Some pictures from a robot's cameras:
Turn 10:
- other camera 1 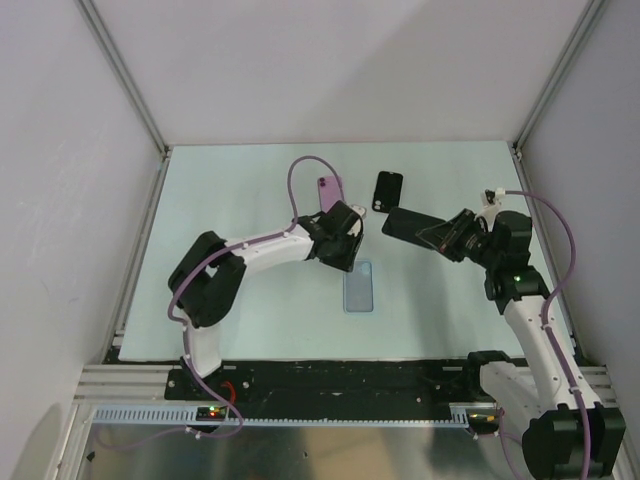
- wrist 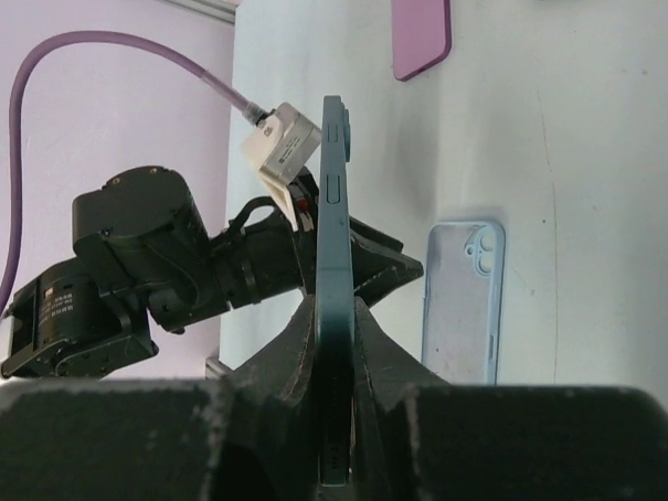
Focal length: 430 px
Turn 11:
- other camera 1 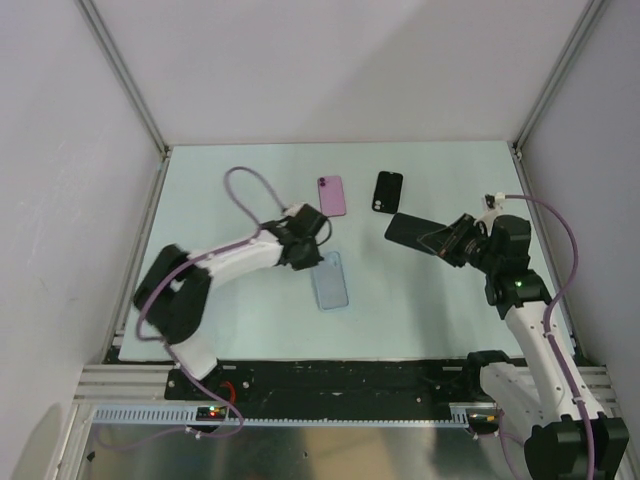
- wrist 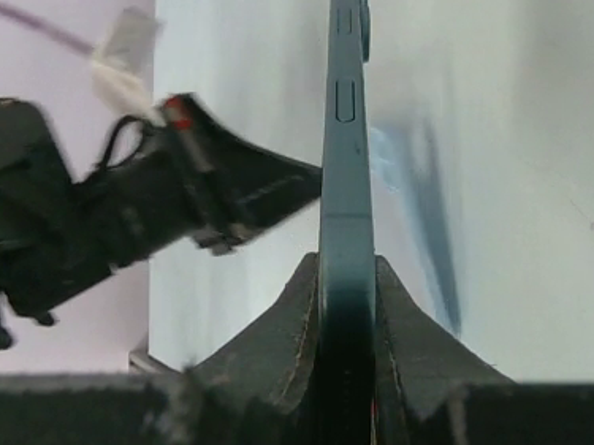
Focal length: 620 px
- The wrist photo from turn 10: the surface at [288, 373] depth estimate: 8.0 cm
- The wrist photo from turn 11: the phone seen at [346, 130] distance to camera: 13.2 cm
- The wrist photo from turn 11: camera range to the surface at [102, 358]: 90.3 cm
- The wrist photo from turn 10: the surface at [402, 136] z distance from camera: 44.1 cm
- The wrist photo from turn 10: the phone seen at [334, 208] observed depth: 13.3 cm
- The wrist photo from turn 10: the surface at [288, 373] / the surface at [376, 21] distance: 49.4 cm
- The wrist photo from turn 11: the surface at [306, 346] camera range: 9.3 cm
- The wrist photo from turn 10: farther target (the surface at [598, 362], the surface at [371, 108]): The surface at [371, 108]
